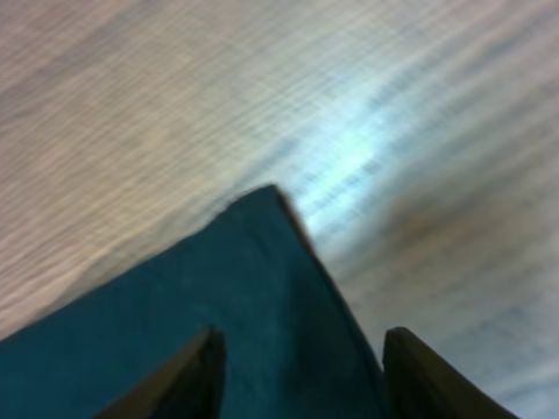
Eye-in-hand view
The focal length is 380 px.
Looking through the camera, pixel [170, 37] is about 0.17 m away.
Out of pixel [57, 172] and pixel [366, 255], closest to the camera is pixel [366, 255].
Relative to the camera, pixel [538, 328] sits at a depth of 0.13 m.
